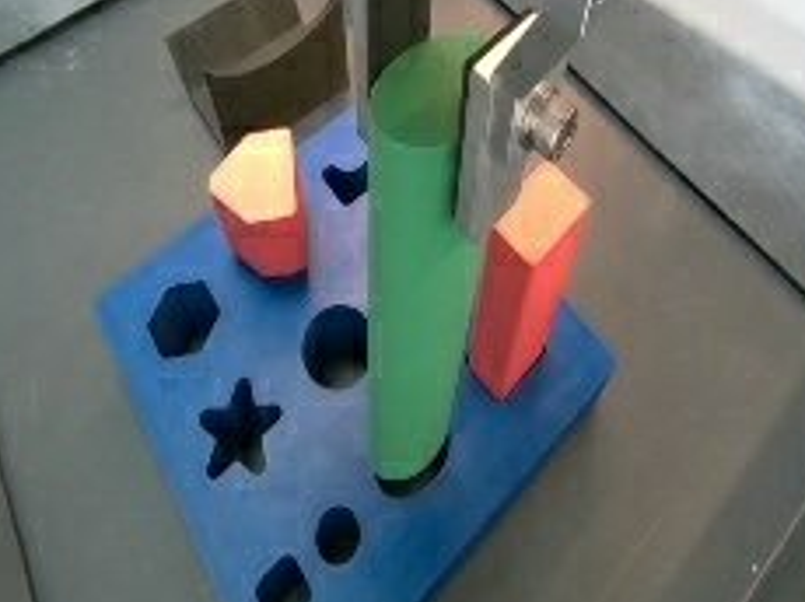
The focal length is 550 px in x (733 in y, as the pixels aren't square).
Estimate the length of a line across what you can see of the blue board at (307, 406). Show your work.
Real span ≈ 23.9 cm
Edges: (146, 262), (467, 548)
Span in the image = √((467 − 146)² + (548 − 262)²) = 430 px
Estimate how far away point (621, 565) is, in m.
0.319
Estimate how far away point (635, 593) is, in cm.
31.2
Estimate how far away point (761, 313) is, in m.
0.389
